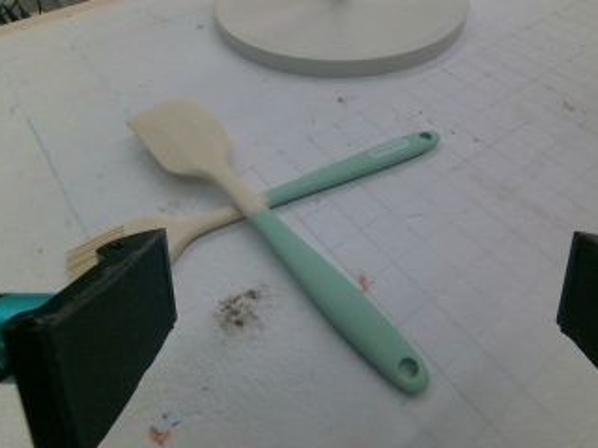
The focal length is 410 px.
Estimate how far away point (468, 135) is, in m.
0.241
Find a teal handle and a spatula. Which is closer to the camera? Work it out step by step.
Teal handle: pixel (359, 322), depth: about 16.1 cm
Spatula: pixel (184, 135), depth: about 22.1 cm
Comparison: 16.1 < 22.1
Answer: teal handle
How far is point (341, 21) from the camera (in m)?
0.310
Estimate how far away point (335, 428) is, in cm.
14.4
